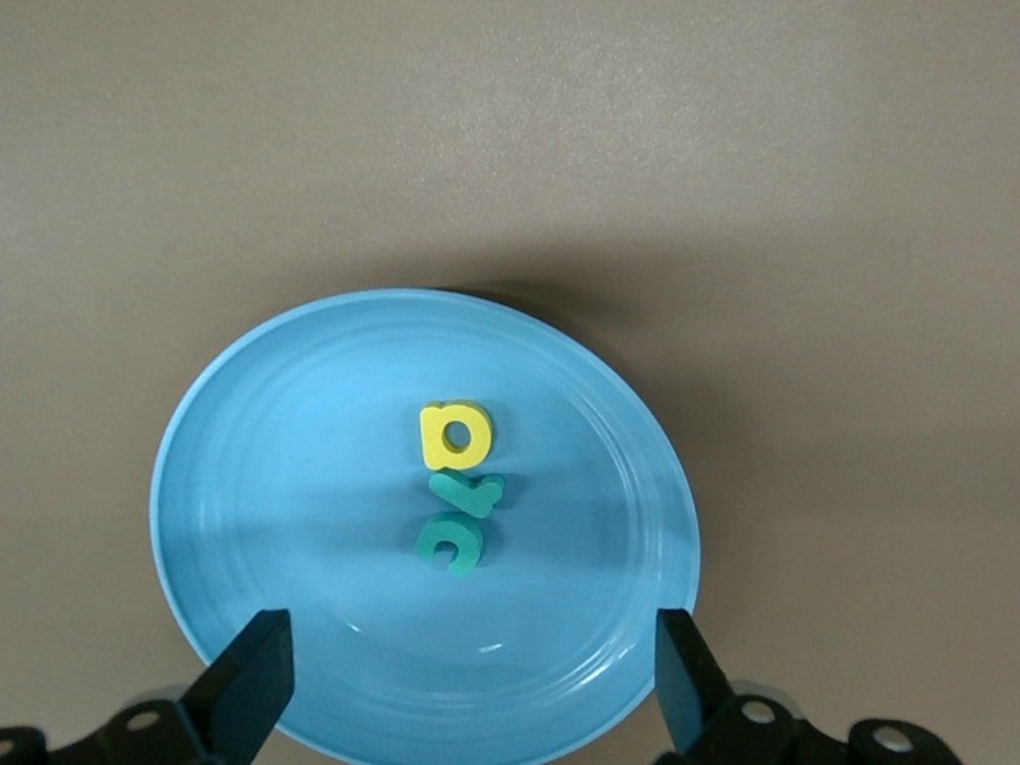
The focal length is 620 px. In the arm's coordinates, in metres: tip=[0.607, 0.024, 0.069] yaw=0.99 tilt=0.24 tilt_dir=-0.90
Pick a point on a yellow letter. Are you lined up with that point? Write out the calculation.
Yellow letter: pixel (440, 453)
Spot straight below the gripper: (500, 503)
Offset right in the picture ≈ -0.021 m
Offset up in the picture ≈ 0.020 m
Picture right, in the arm's axes = (cos(yaw), sin(yaw)) = (cos(0.99), sin(0.99)) = (0.549, 0.836)
Picture up, in the arm's axes = (-sin(yaw), cos(yaw)) = (-0.836, 0.549)
Move = offset right × picture right + offset up × picture up = -0.021 × (0.549, 0.836) + 0.020 × (-0.836, 0.549) = (-0.028, -0.007) m
Target = tip + move = (0.607, 0.024) + (-0.028, -0.007) = (0.579, 0.017) m
Length of the move = √((-0.028)² + (-0.007)²) = 0.029 m
Lined up (within 0.02 m)? 0.029 ≥ 0.02, so no
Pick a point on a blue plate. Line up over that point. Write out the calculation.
Blue plate: pixel (292, 501)
Spot straight below the gripper: (500, 503)
Offset right in the picture ≈ -0.081 m
Offset up in the picture ≈ -0.004 m
Picture right, in the arm's axes = (cos(yaw), sin(yaw)) = (cos(0.99), sin(0.99)) = (0.549, 0.836)
Picture up, in the arm's axes = (-sin(yaw), cos(yaw)) = (-0.836, 0.549)
Move = offset right × picture right + offset up × picture up = -0.081 × (0.549, 0.836) + (-0.004) × (-0.836, 0.549) = (-0.041, -0.070) m
Target = tip + move = (0.607, 0.024) + (-0.041, -0.070) = (0.566, -0.046) m
Length of the move = √((-0.041)² + (-0.070)²) = 0.081 m
Lined up before moving (within 0.02 m)? 0.081 ≥ 0.02, so no
